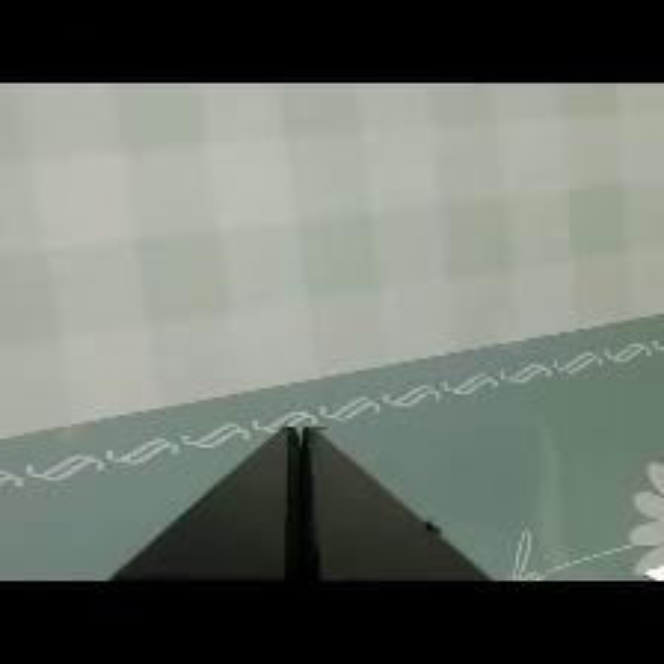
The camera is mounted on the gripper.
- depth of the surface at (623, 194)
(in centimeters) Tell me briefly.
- The depth of the surface at (623, 194) is 40.5 cm.
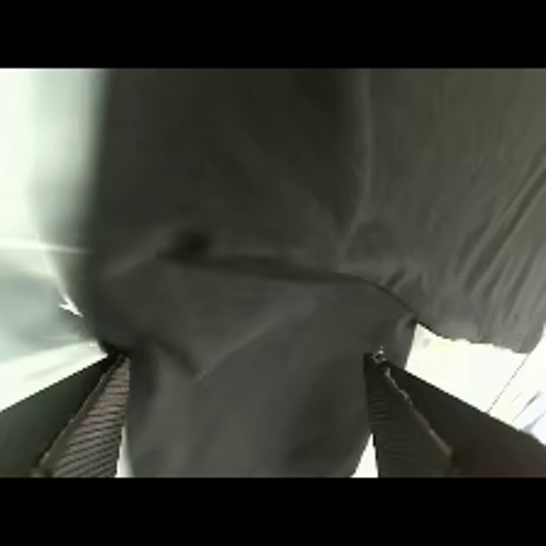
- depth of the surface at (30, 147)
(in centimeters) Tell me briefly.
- The depth of the surface at (30, 147) is 12.8 cm.
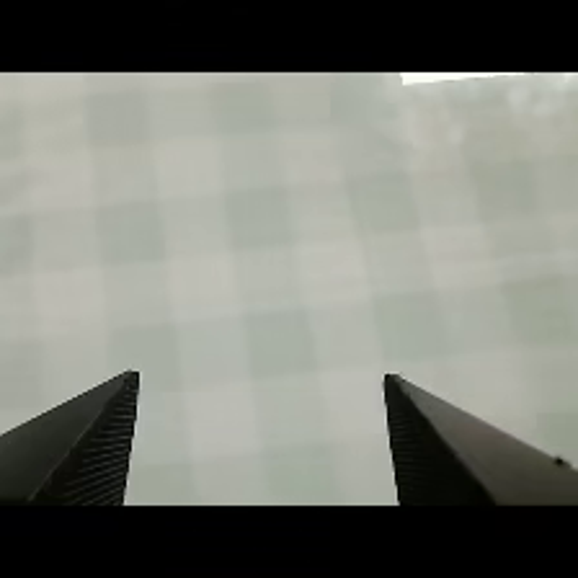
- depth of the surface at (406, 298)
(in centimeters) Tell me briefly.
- The depth of the surface at (406, 298) is 36.0 cm.
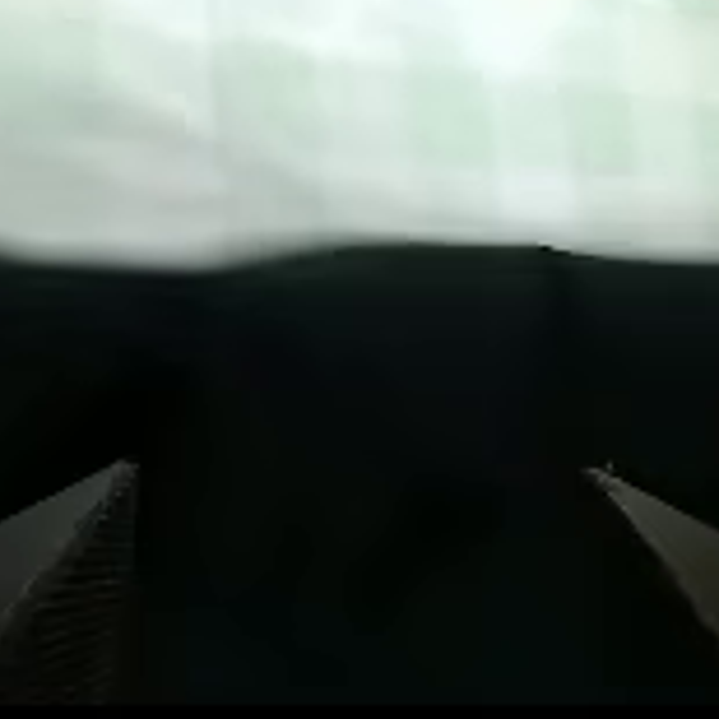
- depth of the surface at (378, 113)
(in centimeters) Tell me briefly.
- The depth of the surface at (378, 113) is 38.9 cm.
